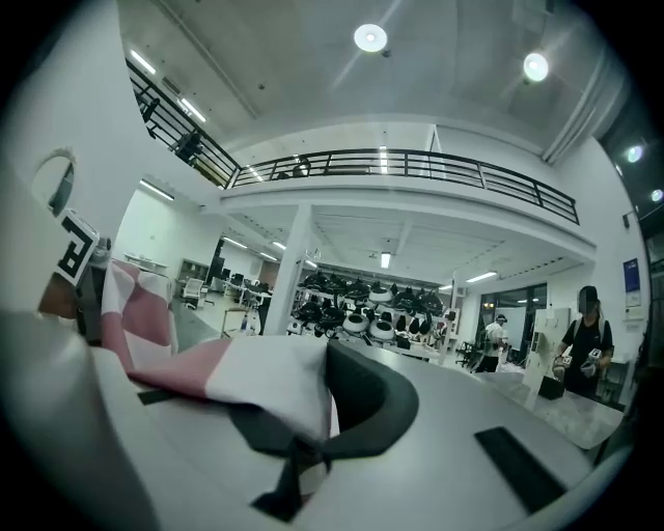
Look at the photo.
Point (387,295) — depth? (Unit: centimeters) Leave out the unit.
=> 177.6
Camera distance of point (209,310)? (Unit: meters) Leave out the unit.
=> 4.044
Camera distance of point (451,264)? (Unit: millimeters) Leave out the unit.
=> 3610
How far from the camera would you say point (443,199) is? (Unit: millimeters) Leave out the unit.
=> 1663
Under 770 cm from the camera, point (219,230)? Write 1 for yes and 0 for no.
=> 1
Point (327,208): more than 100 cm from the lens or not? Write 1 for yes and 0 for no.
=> 1
